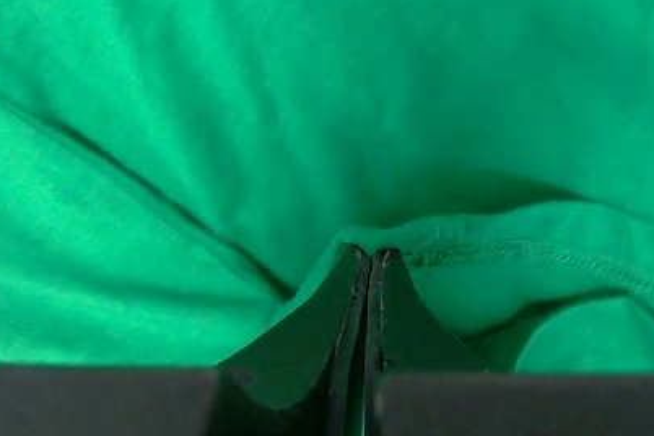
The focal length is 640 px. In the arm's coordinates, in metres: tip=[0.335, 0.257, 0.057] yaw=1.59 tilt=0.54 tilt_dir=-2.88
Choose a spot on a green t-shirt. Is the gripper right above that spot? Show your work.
Green t-shirt: at (575, 46)
Where the gripper would land: (399, 194)
Gap right in the image ≈ 0.046 m
Gap up in the image ≈ 0.045 m
Image right, in the arm's axes = (cos(yaw), sin(yaw)) = (cos(1.59), sin(1.59)) = (-0.019, 1.000)
Image up, in the arm's axes = (-sin(yaw), cos(yaw)) = (-1.000, -0.019)
Move = gap right × image right + gap up × image up = 0.046 × (-0.019, 1.000) + 0.045 × (-1.000, -0.019) = (-0.046, 0.045) m
New position = tip + move = (0.335, 0.257) + (-0.046, 0.045) = (0.289, 0.302) m
Length of the move = √((-0.046)² + 0.045²) = 0.064 m
Lined up (within 0.02 m)? 0.064 ≥ 0.02, so no
